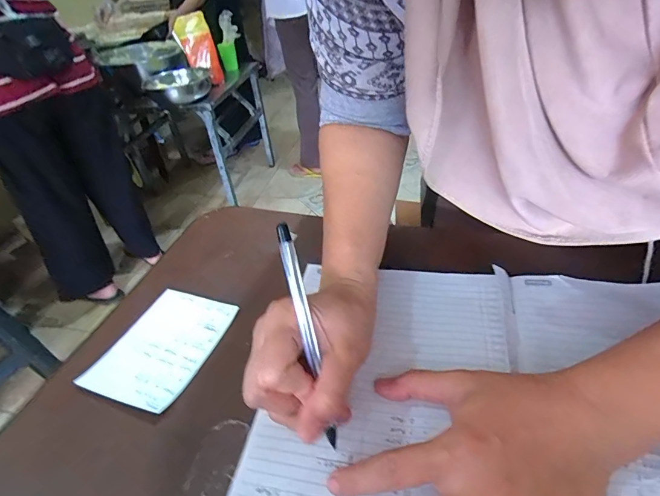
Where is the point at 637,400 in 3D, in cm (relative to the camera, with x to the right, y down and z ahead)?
(15.8, 7.8, 19.9)

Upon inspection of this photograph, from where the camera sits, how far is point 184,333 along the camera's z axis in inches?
12.67

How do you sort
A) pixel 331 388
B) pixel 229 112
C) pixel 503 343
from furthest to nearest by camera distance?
pixel 229 112
pixel 503 343
pixel 331 388

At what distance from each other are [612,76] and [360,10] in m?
0.154

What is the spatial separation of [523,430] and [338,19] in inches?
10.88

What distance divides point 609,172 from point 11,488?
0.377 metres

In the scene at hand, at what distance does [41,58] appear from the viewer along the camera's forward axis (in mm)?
994

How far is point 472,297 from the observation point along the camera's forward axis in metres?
0.320

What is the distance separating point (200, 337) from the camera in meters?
0.317

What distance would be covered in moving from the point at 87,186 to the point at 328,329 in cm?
162.8

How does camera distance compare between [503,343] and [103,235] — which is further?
[103,235]

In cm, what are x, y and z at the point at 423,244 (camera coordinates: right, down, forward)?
(12.0, -0.5, 49.4)

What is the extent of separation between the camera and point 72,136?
4.363ft

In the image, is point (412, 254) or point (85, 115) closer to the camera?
point (412, 254)

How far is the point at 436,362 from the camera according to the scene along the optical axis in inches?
11.01

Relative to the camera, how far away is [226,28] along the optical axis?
5.469 feet

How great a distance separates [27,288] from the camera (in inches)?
58.85

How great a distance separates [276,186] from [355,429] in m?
1.864

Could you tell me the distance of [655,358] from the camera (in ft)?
0.673

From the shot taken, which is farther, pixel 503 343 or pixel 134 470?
pixel 503 343

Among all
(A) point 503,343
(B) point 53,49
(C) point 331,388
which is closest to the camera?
(C) point 331,388

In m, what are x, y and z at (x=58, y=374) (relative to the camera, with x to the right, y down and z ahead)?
(-0.203, 0.095, 0.290)

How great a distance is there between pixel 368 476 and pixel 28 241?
208.4 centimetres
